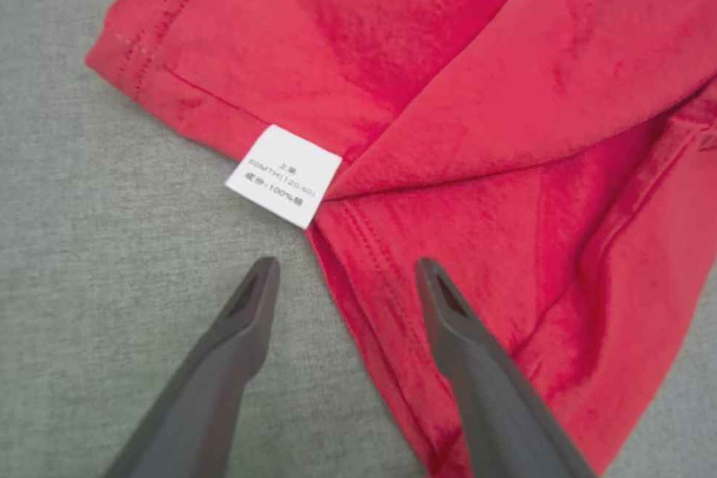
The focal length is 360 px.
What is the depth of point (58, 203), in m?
0.111
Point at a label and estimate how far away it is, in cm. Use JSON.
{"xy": [283, 175], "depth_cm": 11.0}
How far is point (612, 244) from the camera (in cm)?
12.2
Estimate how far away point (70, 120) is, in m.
0.120
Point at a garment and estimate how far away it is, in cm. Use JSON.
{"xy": [514, 173], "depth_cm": 13.5}
